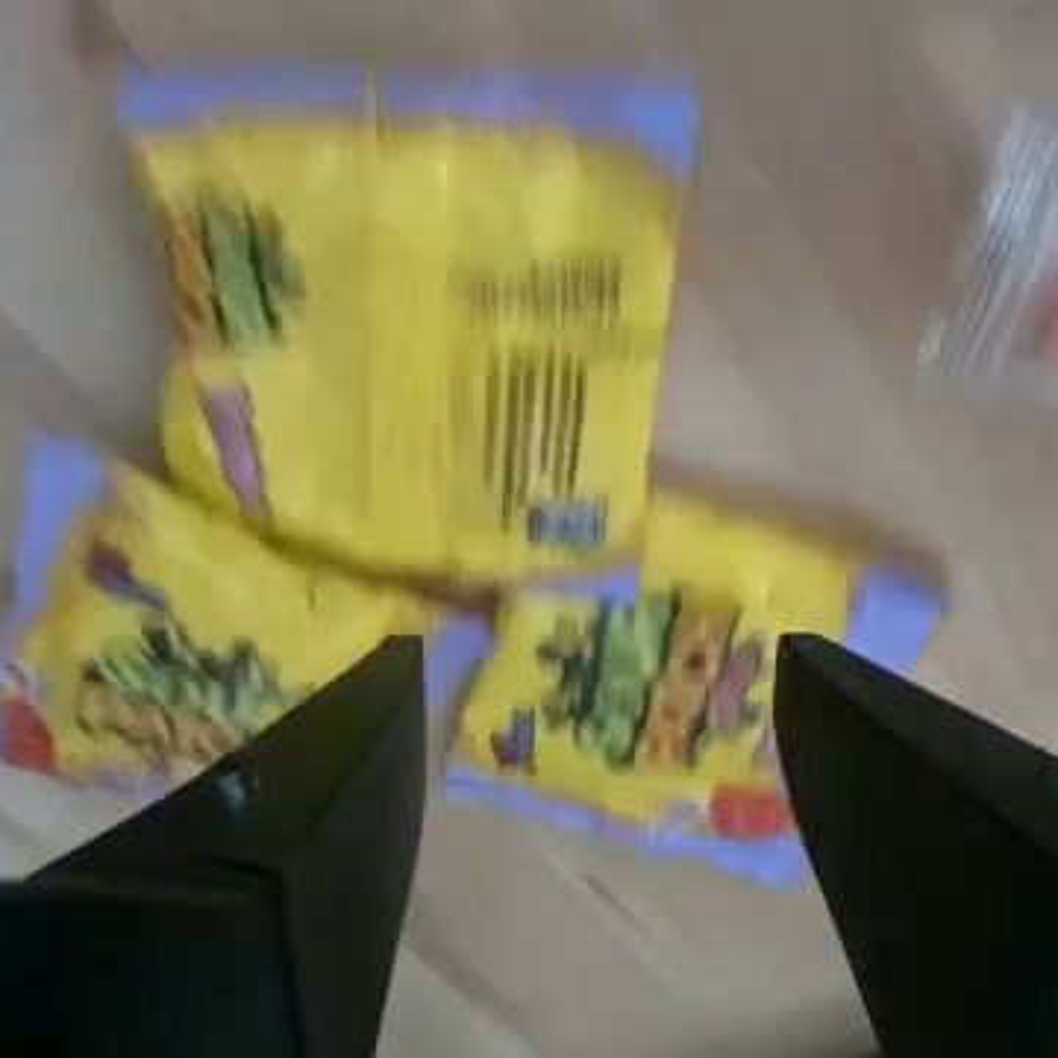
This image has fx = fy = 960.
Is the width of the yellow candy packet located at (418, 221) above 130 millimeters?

no

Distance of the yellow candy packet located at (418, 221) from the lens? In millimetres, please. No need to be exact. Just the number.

133

